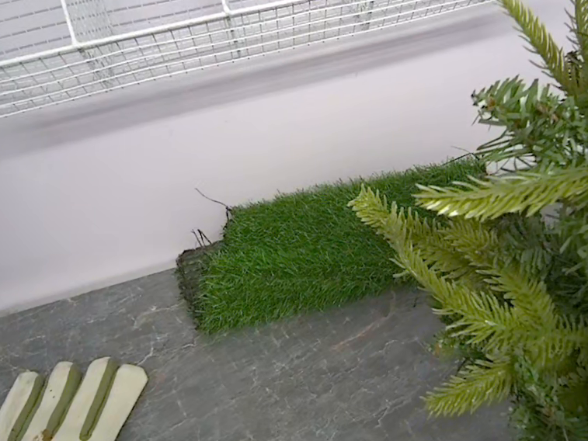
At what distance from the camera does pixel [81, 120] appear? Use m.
It's 0.605 meters away.
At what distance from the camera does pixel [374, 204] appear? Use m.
It's 0.261 meters away.
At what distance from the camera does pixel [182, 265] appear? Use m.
It's 0.652 meters away.
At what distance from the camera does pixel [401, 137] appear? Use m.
It's 0.675 meters away.
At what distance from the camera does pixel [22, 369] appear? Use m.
It's 0.603 meters away.
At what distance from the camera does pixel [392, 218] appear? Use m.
It's 0.257 meters away.
